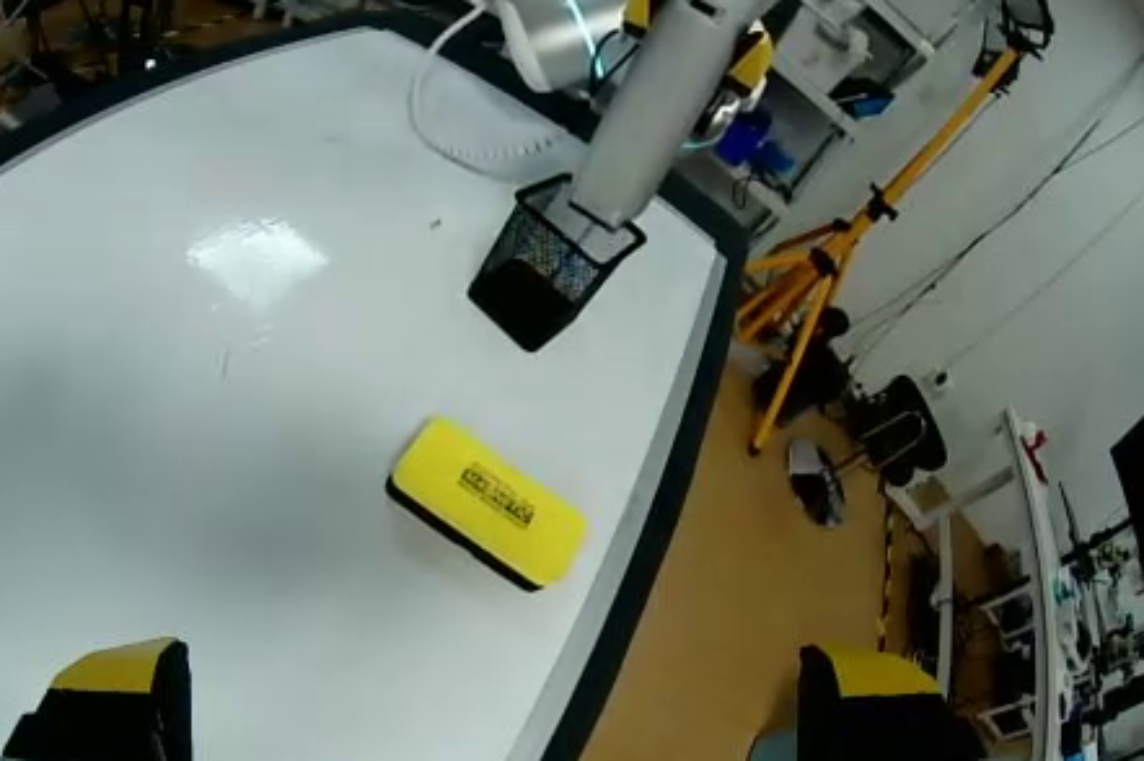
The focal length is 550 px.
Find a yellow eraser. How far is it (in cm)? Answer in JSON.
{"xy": [449, 480], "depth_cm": 29.2}
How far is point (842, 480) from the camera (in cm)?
192.8
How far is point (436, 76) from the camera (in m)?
0.589
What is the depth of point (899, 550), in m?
1.889
